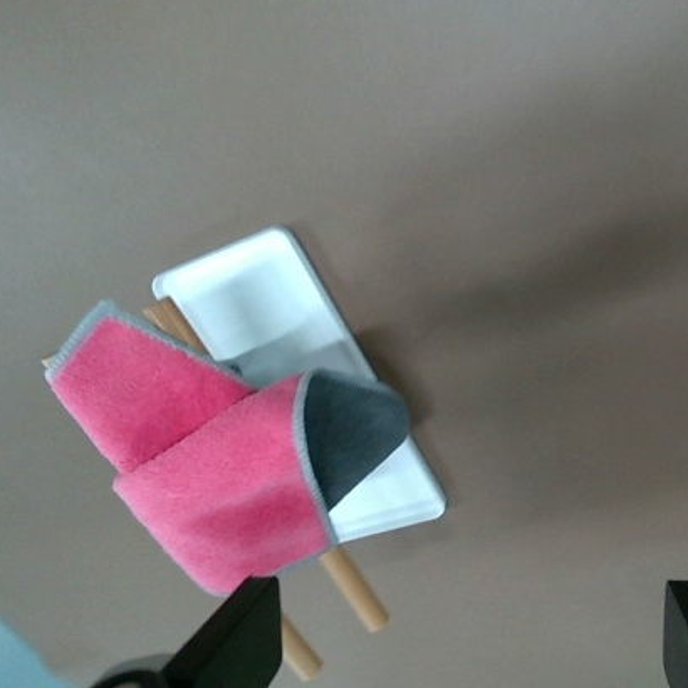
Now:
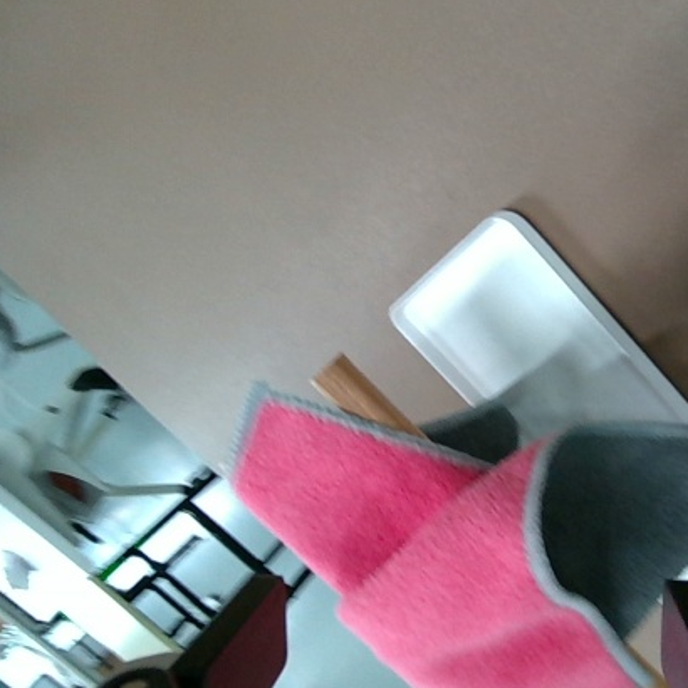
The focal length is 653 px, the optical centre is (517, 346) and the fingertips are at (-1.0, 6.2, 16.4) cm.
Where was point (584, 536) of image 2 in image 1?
[314, 441]
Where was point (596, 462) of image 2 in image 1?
[326, 397]
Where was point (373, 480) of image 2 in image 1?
[179, 384]
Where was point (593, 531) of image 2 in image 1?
[318, 439]
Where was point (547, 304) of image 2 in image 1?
[293, 297]
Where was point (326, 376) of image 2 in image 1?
[159, 308]
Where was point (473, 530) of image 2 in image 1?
[256, 418]
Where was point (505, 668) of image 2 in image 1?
[248, 522]
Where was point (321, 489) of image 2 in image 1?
[136, 386]
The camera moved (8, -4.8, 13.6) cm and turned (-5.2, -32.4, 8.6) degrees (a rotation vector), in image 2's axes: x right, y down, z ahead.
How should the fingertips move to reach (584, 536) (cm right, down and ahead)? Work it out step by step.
Same point in image 1: (314, 441)
Lens distortion: small
Without the rotation = (314, 441) rotated by (5.2, 32.4, -8.6) degrees = (704, 380)
Disparity in y = 380 − 536 = -156 px
Pixels from centre = 380 − 346 = 34 px
Depth = (focal length × move down − pixels from centre × move ahead) / disparity = (653 × (-4.8) − 34 × 13.6) / (-156) = (-3134.4 − 462.4) / (-156) = -3596.8 / (-156) = 23.1 cm
Right of the camera = (x − centre x) × depth / focal length = (584 − 517) × 23.1 / 653 = 2.4 cm
Down from the camera = (y − centre y) × depth / focal length = (536 − 346) × 23.1 / 653 = 6.7 cm
From the fingertips = (right, down, depth) − fingertips = (2.4, 6.7, 23.1) − (-1.0, 6.2, 16.4) = (3.4, 0.5, 6.7) cm
Between the fingers? no
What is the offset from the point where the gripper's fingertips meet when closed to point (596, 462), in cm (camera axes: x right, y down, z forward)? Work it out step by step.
Same point in image 1: (326, 397)
Lens distortion: small
Without the rotation = (326, 397) rotated by (5.2, 32.4, -8.6) degrees = (710, 336)
Disparity in y = 336 − 462 = -126 px
Pixels from centre = 336 − 346 = -10 px
Depth = (focal length × move down − pixels from centre × move ahead) / disparity = (653 × (-4.8) − (-10) × 13.6) / (-126) = (-3134.4 − (-136)) / (-126) = -2998.4 / (-126) = 23.8 cm
Right of the camera = (x − centre x) × depth / focal length = (596 − 517) × 23.8 / 653 = 2.9 cm
Down from the camera = (y − centre y) × depth / focal length = (462 − 346) × 23.8 / 653 = 4.2 cm
From the fingertips = (right, down, depth) − fingertips = (2.9, 4.2, 23.8) − (-1.0, 6.2, 16.4) = (3.9, -2.0, 7.4) cm
Between the fingers? no
